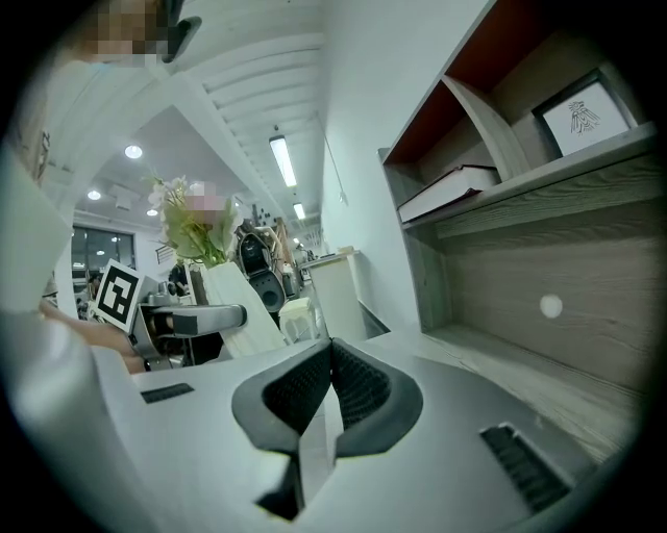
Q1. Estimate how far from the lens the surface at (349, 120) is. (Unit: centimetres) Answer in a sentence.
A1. From where the picture was taken, the surface at (349, 120) is about 83.7 cm away.

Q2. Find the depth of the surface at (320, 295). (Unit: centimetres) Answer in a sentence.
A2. The camera is separated from the surface at (320, 295) by 109.2 cm.

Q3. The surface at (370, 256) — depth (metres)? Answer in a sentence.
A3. Measured from the camera, the surface at (370, 256) is 1.223 m away.

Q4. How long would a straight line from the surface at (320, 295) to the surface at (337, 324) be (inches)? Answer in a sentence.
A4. The surface at (337, 324) lies at a distance from the surface at (320, 295) of about 9.9 in.

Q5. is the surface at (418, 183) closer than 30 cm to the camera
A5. no

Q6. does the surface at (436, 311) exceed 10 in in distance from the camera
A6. yes

